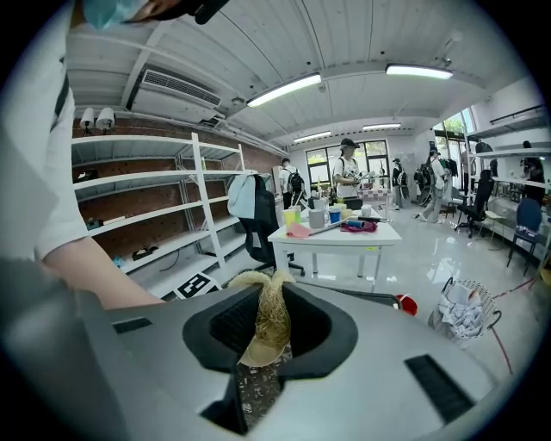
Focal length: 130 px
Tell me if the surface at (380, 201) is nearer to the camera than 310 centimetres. Yes.
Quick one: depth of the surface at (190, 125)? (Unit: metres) 1.877 metres.
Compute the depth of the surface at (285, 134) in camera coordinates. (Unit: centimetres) 366.0 centimetres.
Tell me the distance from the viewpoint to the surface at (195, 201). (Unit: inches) 83.6 inches.
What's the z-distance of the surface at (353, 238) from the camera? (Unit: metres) 0.491 metres.
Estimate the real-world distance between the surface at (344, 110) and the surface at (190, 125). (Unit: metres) 3.668 metres.
